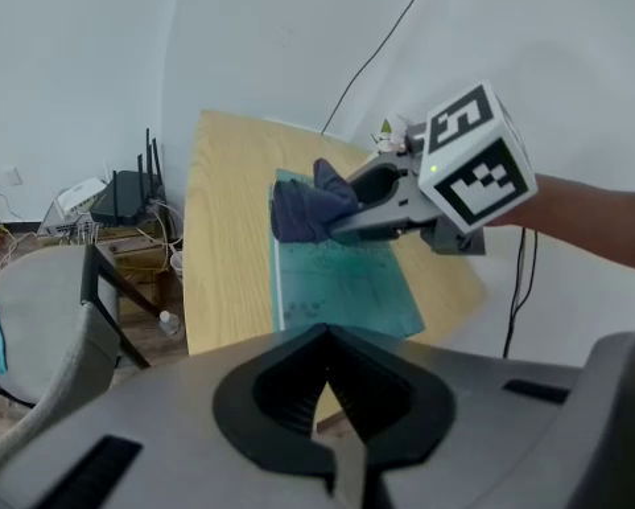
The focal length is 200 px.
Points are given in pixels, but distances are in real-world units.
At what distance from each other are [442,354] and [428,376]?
0.018 m

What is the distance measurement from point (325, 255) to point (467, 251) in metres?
0.160

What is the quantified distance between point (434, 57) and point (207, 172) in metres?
0.760

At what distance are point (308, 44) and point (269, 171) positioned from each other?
0.486 meters

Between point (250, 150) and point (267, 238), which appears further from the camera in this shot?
point (250, 150)

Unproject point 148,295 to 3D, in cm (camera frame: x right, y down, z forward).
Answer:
(-67.9, 18.4, 67.9)

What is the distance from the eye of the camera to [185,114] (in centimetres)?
47.9

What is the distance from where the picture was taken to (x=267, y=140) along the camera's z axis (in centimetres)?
39.9

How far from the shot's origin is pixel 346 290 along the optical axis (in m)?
0.207

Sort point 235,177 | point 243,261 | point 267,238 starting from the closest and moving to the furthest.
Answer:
point 243,261, point 267,238, point 235,177

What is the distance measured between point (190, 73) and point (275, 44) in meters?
0.265

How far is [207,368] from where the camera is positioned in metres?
0.063

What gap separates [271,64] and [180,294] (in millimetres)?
936

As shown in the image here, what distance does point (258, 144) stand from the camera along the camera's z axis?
373mm

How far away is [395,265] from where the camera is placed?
0.264 meters

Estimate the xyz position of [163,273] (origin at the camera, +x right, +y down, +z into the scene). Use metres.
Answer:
(-0.682, 0.099, 0.772)

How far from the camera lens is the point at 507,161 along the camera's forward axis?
0.265 ft

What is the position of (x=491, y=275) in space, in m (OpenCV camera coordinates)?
(0.434, 0.066, 0.406)

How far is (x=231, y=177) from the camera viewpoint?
286mm

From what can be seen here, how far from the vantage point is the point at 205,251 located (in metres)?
0.206

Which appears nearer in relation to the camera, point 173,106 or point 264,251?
point 264,251

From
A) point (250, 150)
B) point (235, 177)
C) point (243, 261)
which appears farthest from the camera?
point (250, 150)

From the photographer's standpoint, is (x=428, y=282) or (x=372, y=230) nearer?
(x=372, y=230)
